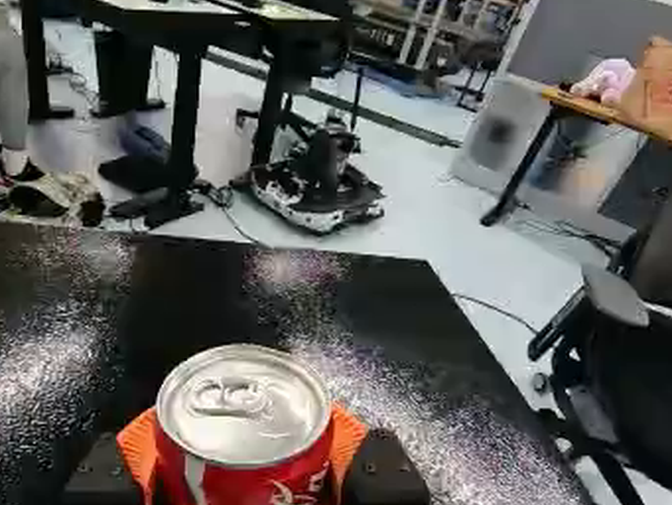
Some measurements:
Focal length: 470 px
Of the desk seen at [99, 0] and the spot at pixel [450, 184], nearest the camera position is the desk seen at [99, 0].
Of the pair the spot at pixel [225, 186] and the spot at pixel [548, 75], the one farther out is the spot at pixel [548, 75].
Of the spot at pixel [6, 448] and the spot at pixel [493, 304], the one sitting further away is the spot at pixel [493, 304].
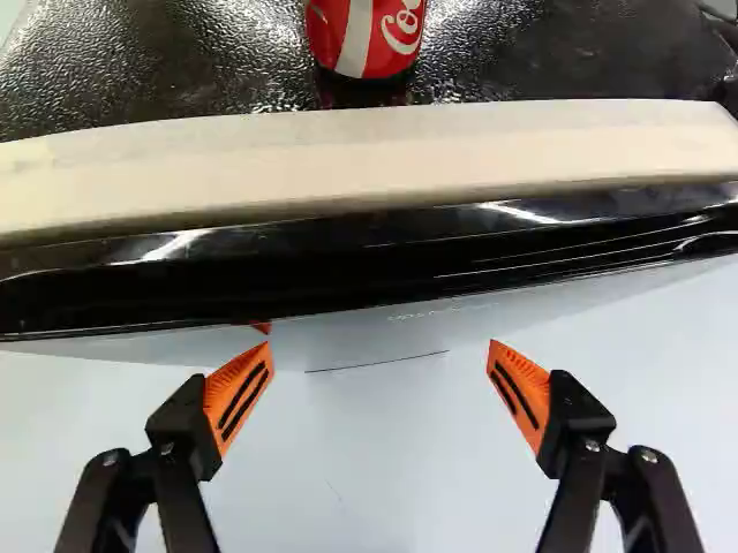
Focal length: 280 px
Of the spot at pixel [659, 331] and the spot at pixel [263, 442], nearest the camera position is the spot at pixel [263, 442].
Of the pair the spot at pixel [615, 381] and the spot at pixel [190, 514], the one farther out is the spot at pixel [615, 381].
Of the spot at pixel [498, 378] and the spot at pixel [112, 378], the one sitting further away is the spot at pixel [112, 378].
